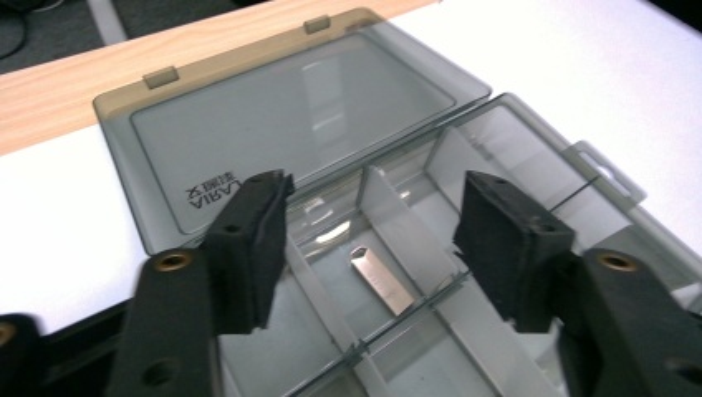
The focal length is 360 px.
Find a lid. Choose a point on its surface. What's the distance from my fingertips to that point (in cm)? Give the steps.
Where the fingertips would meet: at (383, 205), depth ~ 11.2 cm
Lid: at (293, 103), depth ~ 22.8 cm
Forward = object depth - fingertip depth = 22.8 - 11.2 = 11.6 cm
Right of the fingertips ~ -4.6 cm
Down from the fingertips ~ -6.2 cm
Distance = sqrt(forward**2 + right**2 + down**2) = sqrt(11.6**2 + (-4.6)**2 + (-6.2)**2) = 13.9 cm
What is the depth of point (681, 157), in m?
0.24
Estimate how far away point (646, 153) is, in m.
0.24
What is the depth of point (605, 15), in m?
0.33
